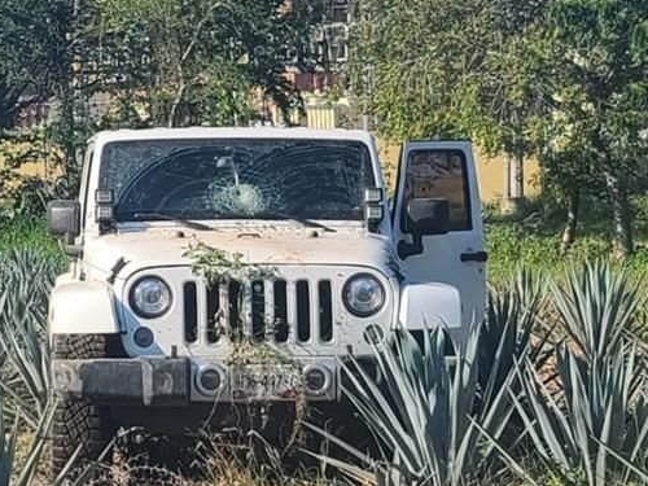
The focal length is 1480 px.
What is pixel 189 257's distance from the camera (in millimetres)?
6787

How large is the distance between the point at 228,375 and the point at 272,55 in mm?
17767

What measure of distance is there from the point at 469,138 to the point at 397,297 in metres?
14.9

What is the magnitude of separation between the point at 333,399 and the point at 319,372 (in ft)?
0.45

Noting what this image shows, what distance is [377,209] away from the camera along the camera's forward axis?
7.65 meters

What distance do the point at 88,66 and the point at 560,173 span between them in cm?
906

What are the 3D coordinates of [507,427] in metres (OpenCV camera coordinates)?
(0.86, 0.86, 6.99)

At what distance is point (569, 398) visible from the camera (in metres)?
6.21

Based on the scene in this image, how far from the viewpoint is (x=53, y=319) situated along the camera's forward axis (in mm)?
6662

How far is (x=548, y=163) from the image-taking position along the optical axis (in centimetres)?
2162

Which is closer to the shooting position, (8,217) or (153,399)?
(153,399)

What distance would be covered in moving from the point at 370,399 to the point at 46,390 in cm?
204

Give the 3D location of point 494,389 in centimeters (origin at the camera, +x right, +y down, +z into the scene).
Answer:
(80, 69, 700)

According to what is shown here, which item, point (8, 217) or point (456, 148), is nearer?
point (456, 148)

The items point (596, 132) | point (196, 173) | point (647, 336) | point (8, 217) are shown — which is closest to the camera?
point (196, 173)

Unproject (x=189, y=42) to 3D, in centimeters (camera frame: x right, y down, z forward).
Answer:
(-213, -319, 2338)

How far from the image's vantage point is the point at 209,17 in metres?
22.8

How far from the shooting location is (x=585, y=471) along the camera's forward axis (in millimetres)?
5957

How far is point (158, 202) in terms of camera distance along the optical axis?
7748 millimetres

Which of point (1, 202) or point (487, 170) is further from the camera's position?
point (487, 170)

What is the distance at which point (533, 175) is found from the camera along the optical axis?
79.4ft

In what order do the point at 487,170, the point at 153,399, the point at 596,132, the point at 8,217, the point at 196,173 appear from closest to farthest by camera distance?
the point at 153,399
the point at 196,173
the point at 596,132
the point at 8,217
the point at 487,170

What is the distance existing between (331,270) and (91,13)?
19644 millimetres
